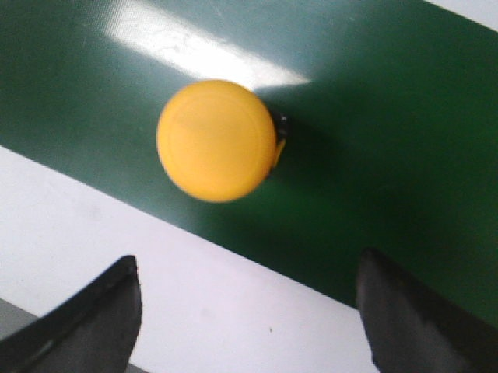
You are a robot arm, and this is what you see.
Query: What's the grasp width for the yellow button, in metres? Use a full sentence.
Result: From the image, the width of the yellow button is estimated at 0.033 m.
Query: At what distance from the camera does the yellow button appear, in metres? Use a full sentence.
Result: The depth of the yellow button is 0.101 m.
